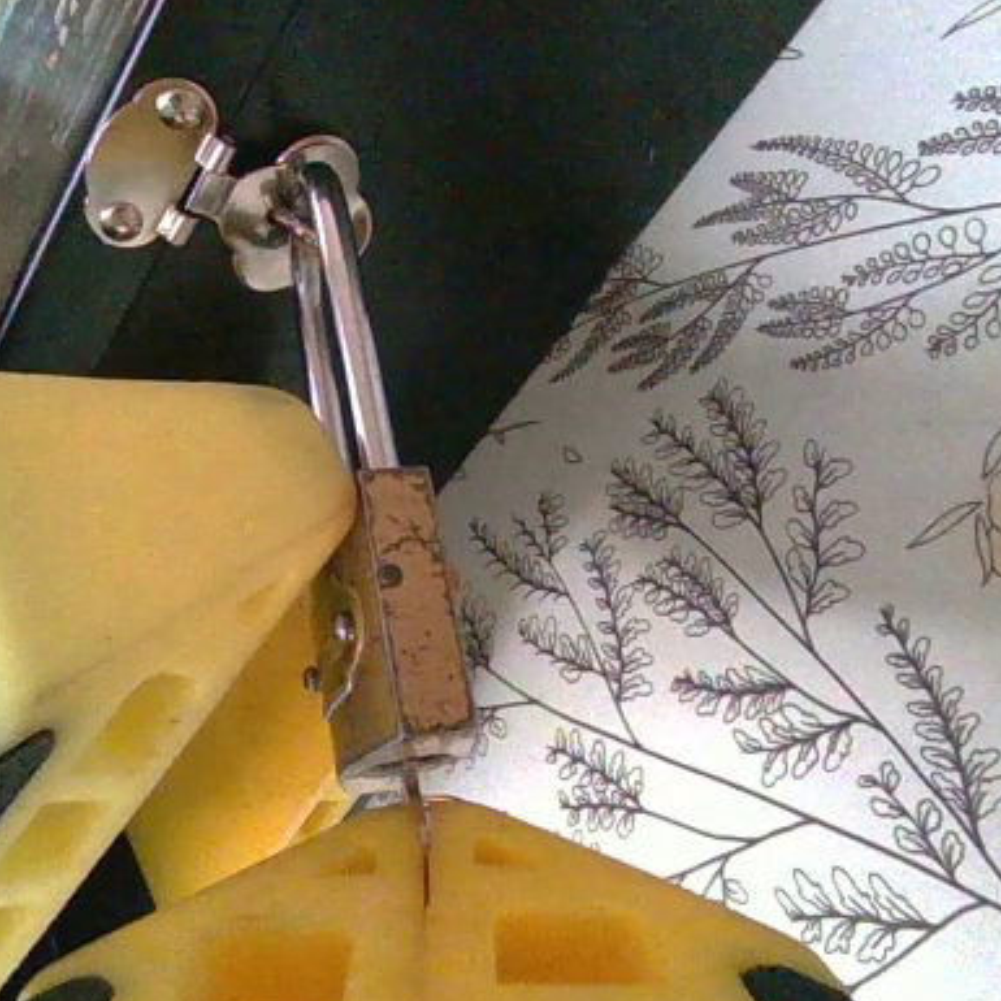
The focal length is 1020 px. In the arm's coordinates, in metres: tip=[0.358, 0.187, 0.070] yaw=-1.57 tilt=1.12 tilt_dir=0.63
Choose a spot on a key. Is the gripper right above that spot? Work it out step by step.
Key: pixel (422, 804)
Spot straight below the gripper: (423, 859)
Error right in the picture ≈ 0.005 m
Error up in the picture ≈ 0.005 m
Picture right, in the arm's axes = (cos(yaw), sin(yaw)) = (cos(-1.57), sin(-1.57)) = (0.001, -1.000)
Picture up, in the arm's axes = (-sin(yaw), cos(yaw)) = (1.000, 0.001)
Move = error right × picture right + error up × picture up = 0.005 × (0.001, -1.000) + 0.005 × (1.000, 0.001) = (0.005, -0.005) m
Goal = tip + move = (0.358, 0.187) + (0.005, -0.005) = (0.363, 0.182) m
Distance to move = √(0.005² + (-0.005)²) = 0.007 m
Lined up (within 0.02 m)? 0.007 < 0.02, so yes
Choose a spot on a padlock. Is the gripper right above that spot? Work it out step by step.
Padlock: pixel (409, 614)
Spot straight below the gripper: (423, 859)
Error right in the picture ≈ 0.009 m
Error up in the picture ≈ 0.020 m
Picture right, in the arm's axes = (cos(yaw), sin(yaw)) = (cos(-1.57), sin(-1.57)) = (0.001, -1.000)
Picture up, in the arm's axes = (-sin(yaw), cos(yaw)) = (1.000, 0.001)
Move = error right × picture right + error up × picture up = 0.009 × (0.001, -1.000) + 0.020 × (1.000, 0.001) = (0.020, -0.009) m
Goal = tip + move = (0.358, 0.187) + (0.020, -0.009) = (0.378, 0.178) m
Distance to move = √(0.020² + (-0.009)²) = 0.022 m
Lined up (within 0.02 m)? 0.022 ≥ 0.02, so no
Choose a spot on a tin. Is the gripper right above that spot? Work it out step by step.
Tin: pixel (612, 61)
Spot straight below the gripper: (423, 859)
Error right in the picture ≈ 0.011 m
Error up in the picture ≈ 0.103 m
Picture right, in the arm's axes = (cos(yaw), sin(yaw)) = (cos(-1.57), sin(-1.57)) = (0.001, -1.000)
Picture up, in the arm's axes = (-sin(yaw), cos(yaw)) = (1.000, 0.001)
Move = error right × picture right + error up × picture up = 0.011 × (0.001, -1.000) + 0.103 × (1.000, 0.001) = (0.103, -0.011) m
Goal = tip + move = (0.358, 0.187) + (0.103, -0.011) = (0.461, 0.176) m
Distance to move = √(0.103² + (-0.011)²) = 0.104 m
Lined up (within 0.02 m)? 0.104 ≥ 0.02, so no
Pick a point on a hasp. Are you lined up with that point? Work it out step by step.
Hasp: pixel (183, 172)
Spot straight below the gripper: (423, 859)
Error right in the picture ≈ -0.018 m
Error up in the picture ≈ 0.078 m
Picture right, in the arm's axes = (cos(yaw), sin(yaw)) = (cos(-1.57), sin(-1.57)) = (0.001, -1.000)
Picture up, in the arm's axes = (-sin(yaw), cos(yaw)) = (1.000, 0.001)
Move = error right × picture right + error up × picture up = -0.018 × (0.001, -1.000) + 0.078 × (1.000, 0.001) = (0.078, 0.018) m
Goal = tip + move = (0.358, 0.187) + (0.078, 0.018) = (0.436, 0.205) m
Distance to move = √(0.078² + 0.018²) = 0.080 m
Lined up (within 0.02 m)? 0.080 ≥ 0.02, so no
